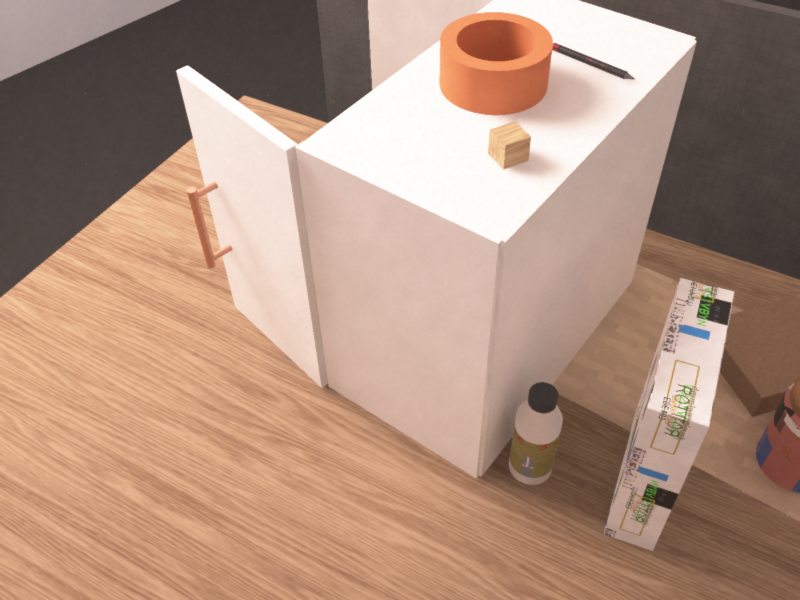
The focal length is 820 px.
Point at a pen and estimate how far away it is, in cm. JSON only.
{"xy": [592, 61], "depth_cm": 82.9}
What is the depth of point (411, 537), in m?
0.88
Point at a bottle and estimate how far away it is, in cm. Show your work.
Position in the image: (536, 435)
Opposite edges: (514, 429), (558, 436)
Span in the image = sqrt((558 - 514)**2 + (436 - 429)**2) = 45 px
Real span ~ 4.5 cm
Distance from the camera = focal length * real span / span in the image = 820 * 4.5 / 45 = 82.0 cm
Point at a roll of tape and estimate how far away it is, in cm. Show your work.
Position in the image: (494, 78)
Opposite edges: (439, 63), (550, 63)
Span in the image = 550 - 439 = 111 px
Real span ~ 10.4 cm
Distance from the camera = focal length * real span / span in the image = 820 * 10.4 / 111 = 76.8 cm
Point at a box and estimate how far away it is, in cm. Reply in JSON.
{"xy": [763, 354], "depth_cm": 99.3}
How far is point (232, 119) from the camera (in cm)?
80.4
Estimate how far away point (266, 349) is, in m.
1.06
